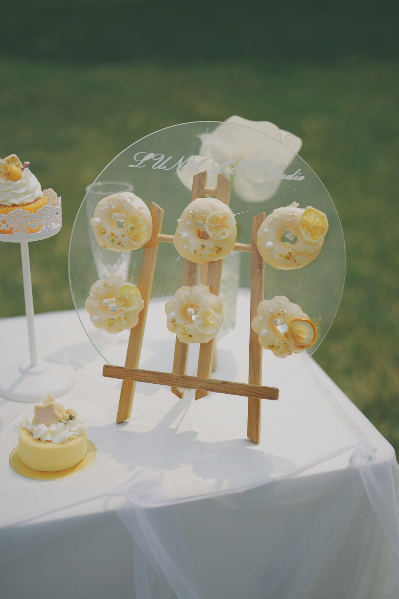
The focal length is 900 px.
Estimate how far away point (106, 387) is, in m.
1.098
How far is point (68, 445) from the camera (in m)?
0.928
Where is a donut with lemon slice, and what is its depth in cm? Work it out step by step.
Position in the image: (292, 237)
Endpoints: (261, 256), (325, 215)
Size in the image = sqrt((325 - 261)^2 + (256 - 215)^2) = 76 px
Actual size: about 8.0 cm
Distance from the camera = focal length * actual size / size in the image = 900 * 8.0 / 76 = 94.7 cm
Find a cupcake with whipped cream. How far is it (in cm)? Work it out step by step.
Position in the image: (52, 438)
Endpoints: (36, 469), (68, 408)
Size in the image = sqrt((68 - 36)^2 + (469 - 408)^2) = 69 px
Actual size: about 7.2 cm
Distance from the camera = focal length * actual size / size in the image = 900 * 7.2 / 69 = 93.9 cm
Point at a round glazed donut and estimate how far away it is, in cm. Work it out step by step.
Position in the image: (200, 229)
Endpoints: (192, 261), (218, 199)
Size in the image = sqrt((218 - 192)^2 + (261 - 199)^2) = 67 px
Actual size: about 7.1 cm
Distance from the camera = focal length * actual size / size in the image = 900 * 7.1 / 67 = 95.4 cm
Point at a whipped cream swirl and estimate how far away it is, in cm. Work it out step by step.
Position in the image: (56, 430)
Endpoints: (21, 427), (85, 431)
Size in the image = sqrt((85 - 21)^2 + (431 - 427)^2) = 64 px
Actual size: about 6.7 cm
Distance from the camera = focal length * actual size / size in the image = 900 * 6.7 / 64 = 94.2 cm
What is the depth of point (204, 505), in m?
0.914
